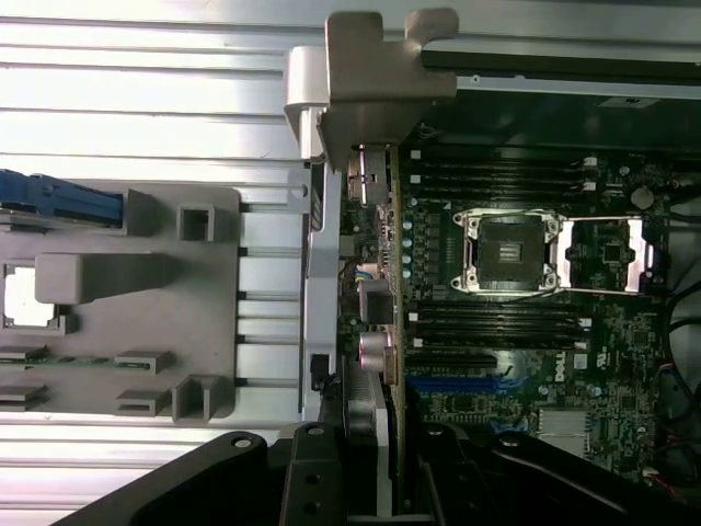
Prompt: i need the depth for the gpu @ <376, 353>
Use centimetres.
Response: Looks like 13.5 cm.

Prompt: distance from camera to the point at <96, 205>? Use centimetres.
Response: 31.4 cm from the camera.

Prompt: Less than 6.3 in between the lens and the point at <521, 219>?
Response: no

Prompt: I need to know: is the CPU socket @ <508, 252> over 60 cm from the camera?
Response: no

